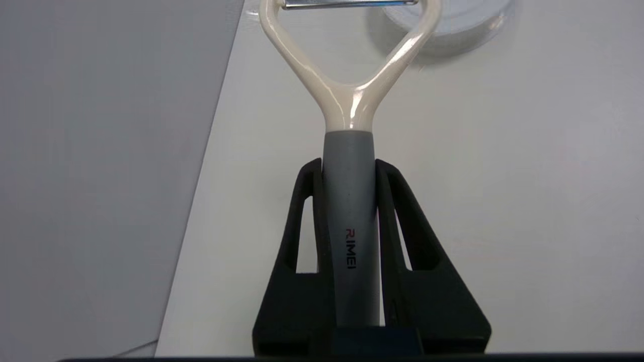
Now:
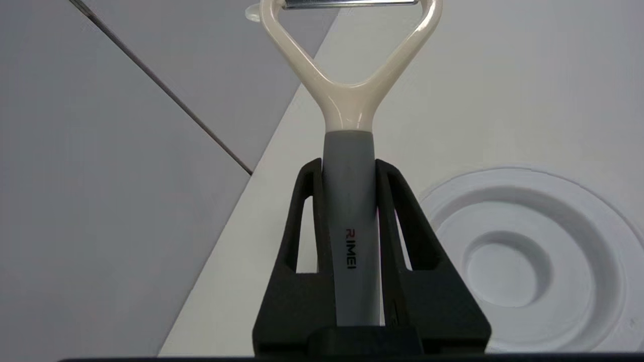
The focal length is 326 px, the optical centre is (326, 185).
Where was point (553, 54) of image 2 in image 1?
out of view
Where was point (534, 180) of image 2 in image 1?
out of view
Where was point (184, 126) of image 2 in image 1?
out of view
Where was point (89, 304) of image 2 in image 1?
[168, 53]
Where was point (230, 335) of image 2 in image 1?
[265, 79]
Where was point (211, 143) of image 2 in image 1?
out of view
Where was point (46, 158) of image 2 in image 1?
out of view
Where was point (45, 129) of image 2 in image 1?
out of view
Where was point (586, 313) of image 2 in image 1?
out of view
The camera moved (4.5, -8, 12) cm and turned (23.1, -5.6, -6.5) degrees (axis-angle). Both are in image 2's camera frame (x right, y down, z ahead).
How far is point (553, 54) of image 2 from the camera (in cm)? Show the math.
Match in image 1: out of view, so can't triangulate
Depth by eye ~ 25.0 cm
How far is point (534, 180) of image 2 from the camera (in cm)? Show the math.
Match in image 1: out of view, so can't triangulate
Depth by eye ~ 15.9 cm
